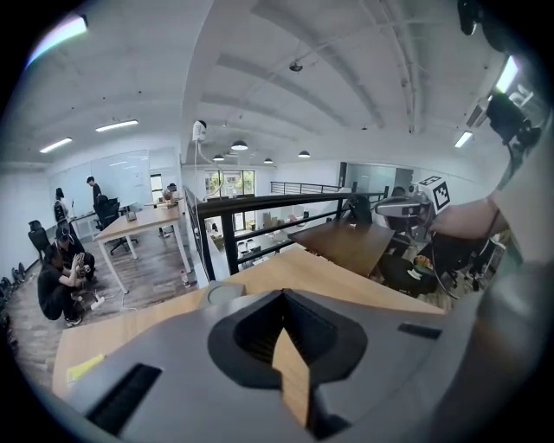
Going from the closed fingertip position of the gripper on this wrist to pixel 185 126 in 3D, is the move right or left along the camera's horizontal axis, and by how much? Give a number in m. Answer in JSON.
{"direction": "left", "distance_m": 1.663}

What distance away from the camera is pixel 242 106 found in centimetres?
319.2

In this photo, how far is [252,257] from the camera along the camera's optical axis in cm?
91.0

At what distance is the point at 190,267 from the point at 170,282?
0.329 m

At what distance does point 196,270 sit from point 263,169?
22.423 feet

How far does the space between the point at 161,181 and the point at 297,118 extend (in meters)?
6.713

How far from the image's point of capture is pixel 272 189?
25.460ft

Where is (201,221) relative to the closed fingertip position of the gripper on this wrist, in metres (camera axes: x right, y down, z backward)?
(-0.396, -0.065, -0.498)

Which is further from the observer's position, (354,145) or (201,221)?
(354,145)

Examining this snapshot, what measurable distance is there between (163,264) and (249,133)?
19.108 ft

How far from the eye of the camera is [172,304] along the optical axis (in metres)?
0.335

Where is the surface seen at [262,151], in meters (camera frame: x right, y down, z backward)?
(-0.909, -4.287, -7.220)

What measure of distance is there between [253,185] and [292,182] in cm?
224.1

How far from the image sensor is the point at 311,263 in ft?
2.026

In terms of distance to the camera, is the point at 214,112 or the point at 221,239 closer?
the point at 214,112

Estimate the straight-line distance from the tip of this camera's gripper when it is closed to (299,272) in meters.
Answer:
0.486

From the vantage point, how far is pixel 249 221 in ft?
28.881

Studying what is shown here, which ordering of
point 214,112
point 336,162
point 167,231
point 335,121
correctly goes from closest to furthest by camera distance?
point 167,231, point 214,112, point 335,121, point 336,162

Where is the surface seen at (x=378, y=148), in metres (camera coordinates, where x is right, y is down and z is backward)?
(3.882, -2.899, -3.892)

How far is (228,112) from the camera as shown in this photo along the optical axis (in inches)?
132.03

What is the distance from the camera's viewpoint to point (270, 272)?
0.553 metres

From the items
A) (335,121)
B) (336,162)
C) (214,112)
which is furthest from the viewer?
(336,162)

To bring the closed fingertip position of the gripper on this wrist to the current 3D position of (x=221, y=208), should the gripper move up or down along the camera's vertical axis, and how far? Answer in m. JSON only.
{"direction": "up", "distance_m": 0.130}

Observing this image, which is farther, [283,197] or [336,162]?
[336,162]

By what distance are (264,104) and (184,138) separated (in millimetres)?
2643

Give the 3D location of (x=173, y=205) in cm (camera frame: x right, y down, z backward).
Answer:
(-166.1, -28.6, -175.2)

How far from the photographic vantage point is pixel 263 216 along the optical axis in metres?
9.119
